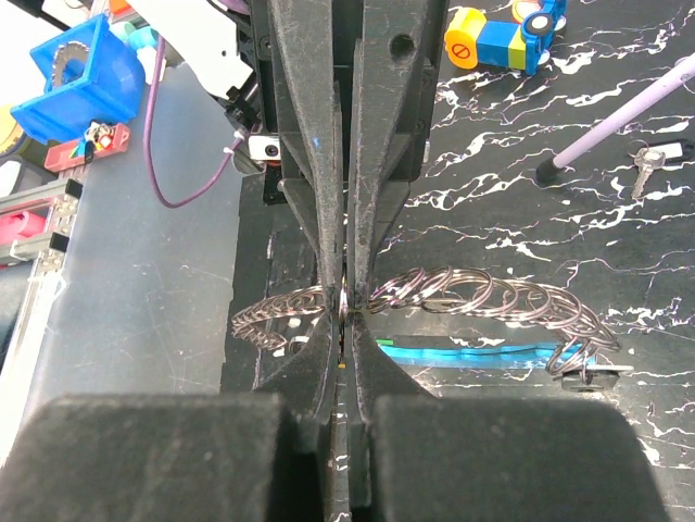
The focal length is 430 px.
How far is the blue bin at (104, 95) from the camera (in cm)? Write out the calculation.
Real size ≈ 25.2 cm
Edges: (15, 119), (136, 56)
Apparent size = sqrt((136 - 15)^2 + (119 - 56)^2) = 136 px
Distance = focal length * real size / apparent size = 430 * 25.2 / 136 = 79.7 cm
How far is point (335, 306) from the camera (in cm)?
13.1
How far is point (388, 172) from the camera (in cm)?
15.3
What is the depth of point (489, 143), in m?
0.49
